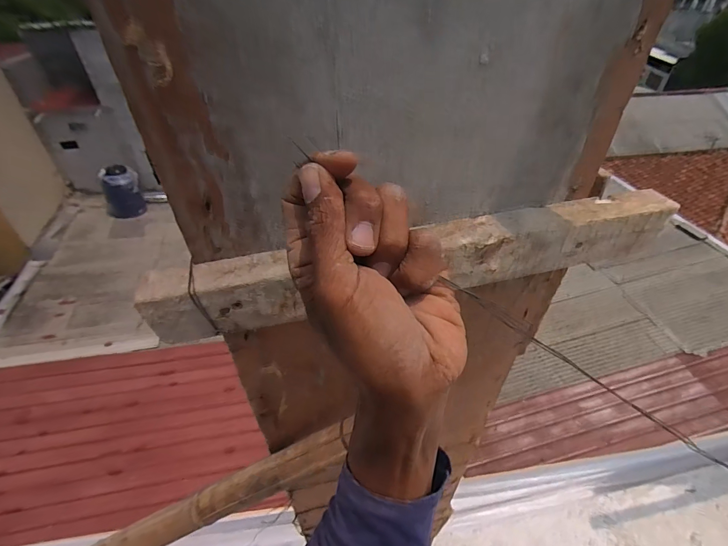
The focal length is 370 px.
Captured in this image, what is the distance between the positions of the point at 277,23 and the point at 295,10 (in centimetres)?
1.4

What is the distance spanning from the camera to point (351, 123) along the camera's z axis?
0.283m

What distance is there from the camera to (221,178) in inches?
11.29

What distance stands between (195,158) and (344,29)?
137mm

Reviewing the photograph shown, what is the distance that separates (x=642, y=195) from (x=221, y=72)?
1.376ft

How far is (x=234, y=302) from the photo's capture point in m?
0.319

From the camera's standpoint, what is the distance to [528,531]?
6.862 feet

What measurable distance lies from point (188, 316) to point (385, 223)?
8.05 inches

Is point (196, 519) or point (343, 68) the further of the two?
point (196, 519)

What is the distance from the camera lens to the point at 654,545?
6.709 feet

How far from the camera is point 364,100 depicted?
0.904ft

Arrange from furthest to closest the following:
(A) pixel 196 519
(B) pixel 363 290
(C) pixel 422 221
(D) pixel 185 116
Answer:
1. (A) pixel 196 519
2. (C) pixel 422 221
3. (D) pixel 185 116
4. (B) pixel 363 290

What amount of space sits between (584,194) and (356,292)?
1.080ft

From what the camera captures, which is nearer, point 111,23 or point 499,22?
point 111,23

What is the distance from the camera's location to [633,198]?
0.391 meters

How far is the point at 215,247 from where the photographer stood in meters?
0.322

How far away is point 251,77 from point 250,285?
15.6 centimetres

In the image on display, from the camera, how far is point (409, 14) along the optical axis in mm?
248

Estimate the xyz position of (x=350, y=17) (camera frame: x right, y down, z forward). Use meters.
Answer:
(-0.009, -0.166, 0.242)

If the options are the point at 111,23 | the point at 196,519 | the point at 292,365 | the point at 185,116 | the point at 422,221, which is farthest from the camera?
the point at 196,519

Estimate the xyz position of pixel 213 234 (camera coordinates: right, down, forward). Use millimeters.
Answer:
(-126, -32, 313)

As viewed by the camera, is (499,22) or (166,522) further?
(166,522)

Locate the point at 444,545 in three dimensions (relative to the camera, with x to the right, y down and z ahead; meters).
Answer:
(0.445, 1.502, 2.061)
